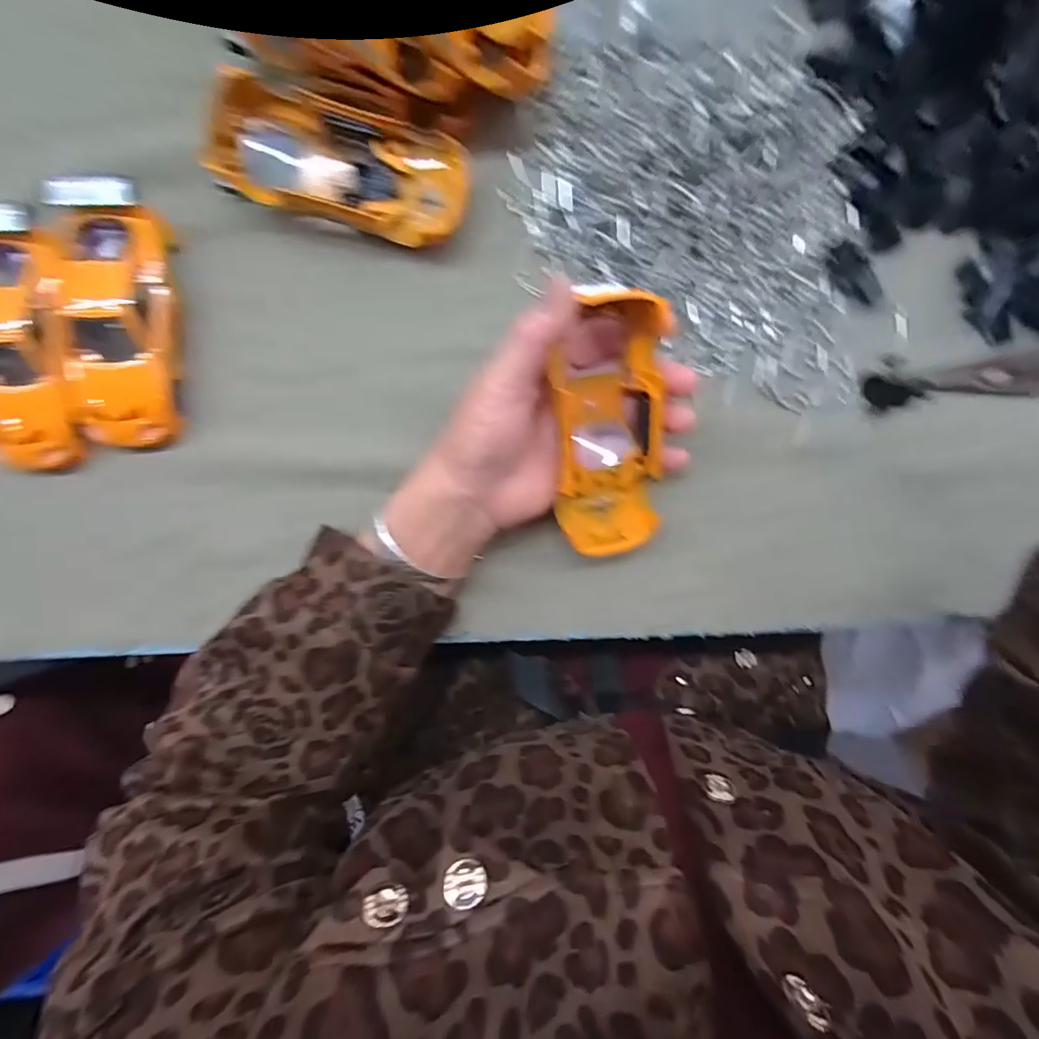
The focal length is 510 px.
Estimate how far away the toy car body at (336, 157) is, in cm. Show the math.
Endpoints: (207, 123), (468, 206)
Actual size ≈ 14.7 cm
Size in the image = √((468 − 207)² + (206 − 123)²) = 274 px
Depth = focal length × actual size / size in the image = 510 × 14.7 / 274 = 27.4 cm
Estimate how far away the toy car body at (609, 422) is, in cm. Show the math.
Endpoints: (615, 285), (597, 557)
Actual size ≈ 14.1 cm
Size in the image = √((615 − 597)² + (557 − 285)²) = 273 px
Depth = focal length × actual size / size in the image = 510 × 14.1 / 273 = 26.3 cm
